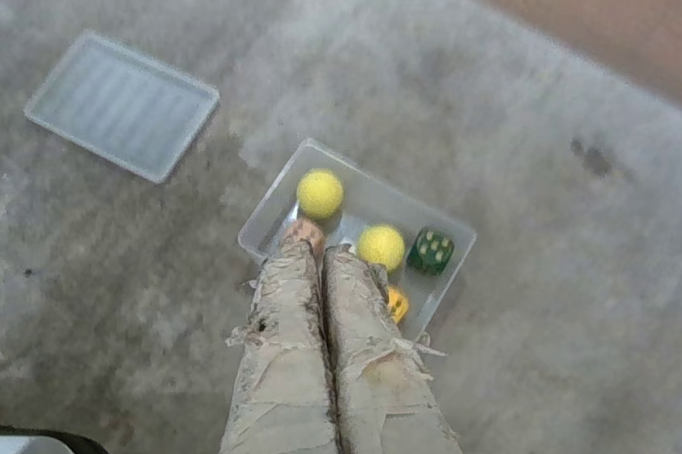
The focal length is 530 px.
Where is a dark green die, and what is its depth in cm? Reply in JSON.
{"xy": [432, 247], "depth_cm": 68.3}
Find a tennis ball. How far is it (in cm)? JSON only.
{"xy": [320, 190], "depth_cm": 70.3}
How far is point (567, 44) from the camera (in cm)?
82.0
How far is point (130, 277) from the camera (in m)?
0.746
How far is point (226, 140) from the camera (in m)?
0.798
